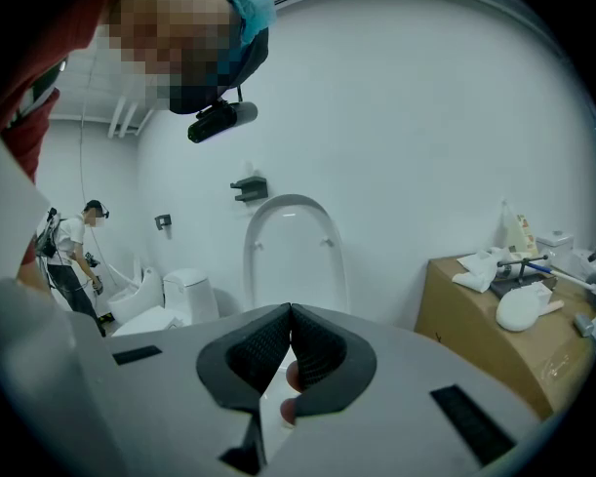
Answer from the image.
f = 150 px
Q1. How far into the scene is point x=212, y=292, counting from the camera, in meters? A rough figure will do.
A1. Close to 0.81 meters.

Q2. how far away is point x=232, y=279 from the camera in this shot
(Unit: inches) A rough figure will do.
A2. 36 inches from the camera.

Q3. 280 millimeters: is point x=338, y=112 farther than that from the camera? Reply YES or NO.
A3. YES.

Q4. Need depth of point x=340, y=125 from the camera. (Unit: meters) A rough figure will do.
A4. That's 0.52 meters.

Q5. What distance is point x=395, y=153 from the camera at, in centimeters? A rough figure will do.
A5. Roughly 47 centimeters from the viewpoint.

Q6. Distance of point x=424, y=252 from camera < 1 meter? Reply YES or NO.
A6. YES.

